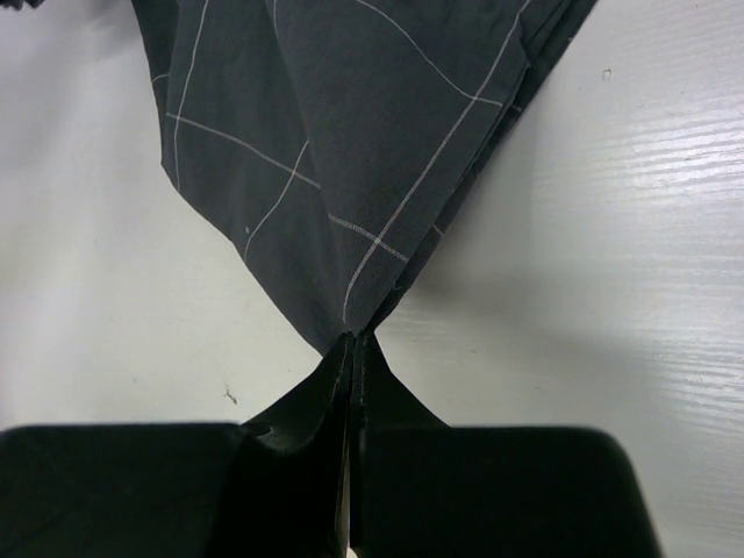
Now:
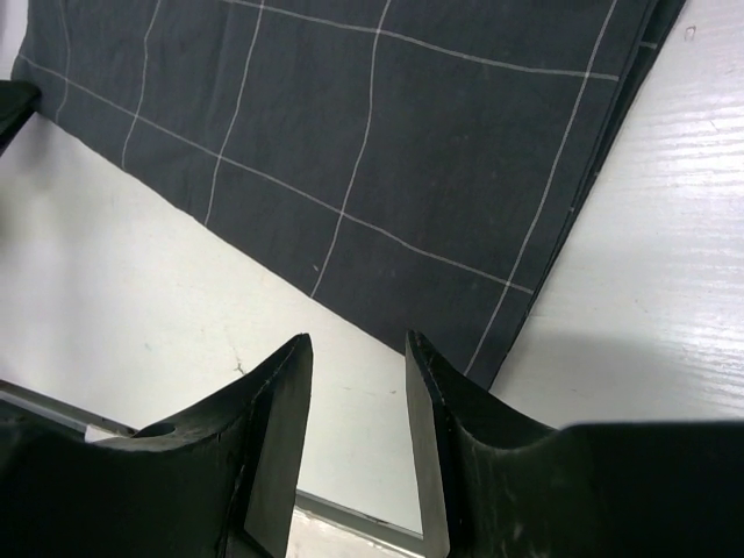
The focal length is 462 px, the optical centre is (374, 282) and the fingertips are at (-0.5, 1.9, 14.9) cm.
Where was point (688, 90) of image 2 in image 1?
[610, 121]
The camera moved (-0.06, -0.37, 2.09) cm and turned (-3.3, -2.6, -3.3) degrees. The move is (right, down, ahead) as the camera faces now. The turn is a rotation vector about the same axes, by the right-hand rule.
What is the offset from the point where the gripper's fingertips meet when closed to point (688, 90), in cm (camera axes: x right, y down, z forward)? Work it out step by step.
Match in image 1: (610, 121)
Lens distortion: small
With the camera's turn undone = (610, 121) rotated by (3.3, 2.6, 3.3) degrees = (653, 101)
Disparity in x = 653 - 688 = -35 px
Pixels from centre = 653 - 374 = 279 px
Depth = (focal length * move right - pixels from centre * move ahead) / disparity = (462 * (-0.06) - 279 * 2.09) / (-35) = (-27.72 - 583.11) / (-35) = -610.83 / (-35) = 17.5 cm
Right of the camera ~ 12.1 cm
Down from the camera ~ -7.4 cm
Offset = (right, down, depth) - fingertips = (12.1, -7.4, 17.5) - (-0.5, 1.9, 14.9) = (12.6, -9.3, 2.6) cm
Is that point where the fingertips would close? no
